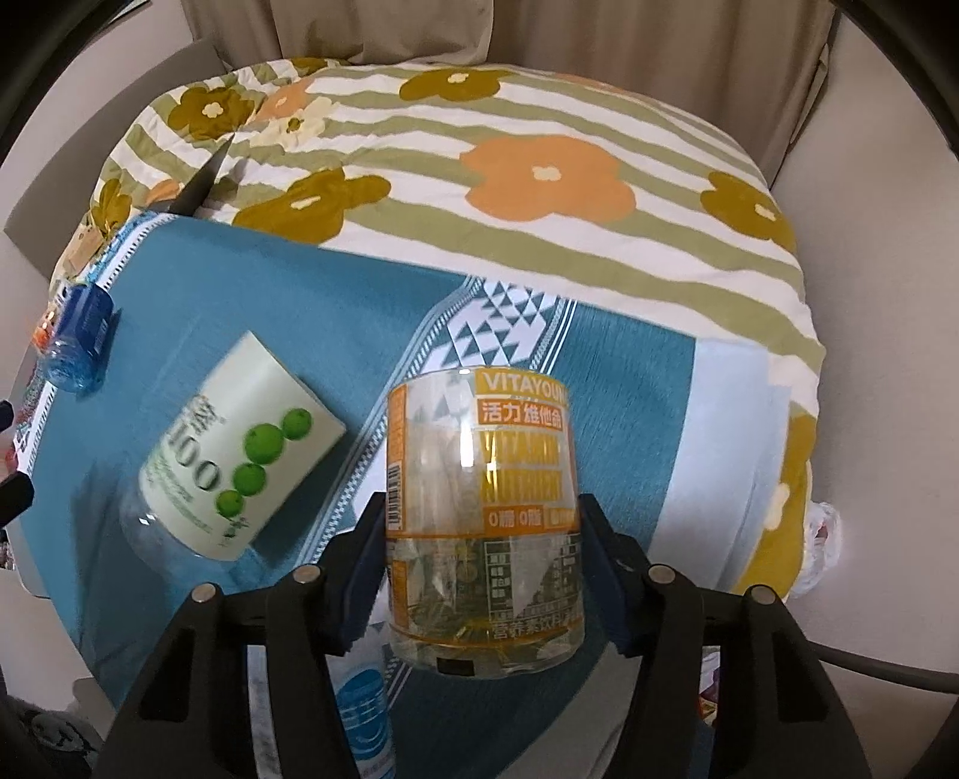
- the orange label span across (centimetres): 5.2
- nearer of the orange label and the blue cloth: orange label
